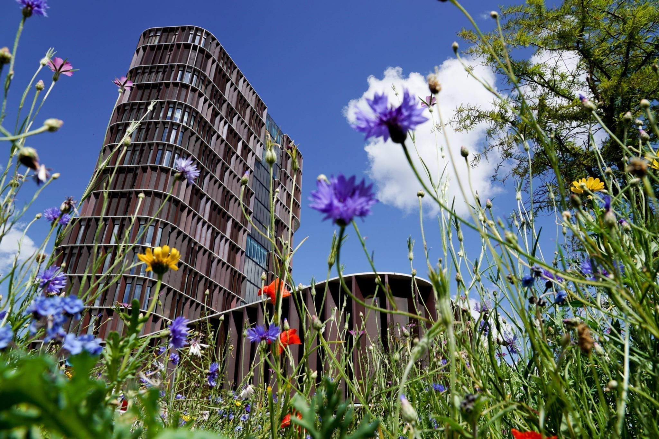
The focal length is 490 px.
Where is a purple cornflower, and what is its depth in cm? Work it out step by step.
Pixel: (389, 118)
Edges: (352, 123), (422, 112)
Apparent size = √((422 - 352)² + (123 - 112)²) = 71 px
Physical size ≈ 4.4 cm
Depth = focal length × physical size / apparent size = 490 × 4.4 / 71 = 30.4 cm
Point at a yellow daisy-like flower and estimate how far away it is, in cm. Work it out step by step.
Pixel: (161, 259)
Edges: (140, 260), (180, 258)
Apparent size = √((180 - 140)² + (260 - 258)²) = 40 px
Physical size ≈ 3.6 cm
Depth = focal length × physical size / apparent size = 490 × 3.6 / 40 = 44.1 cm
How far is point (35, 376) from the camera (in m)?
0.175
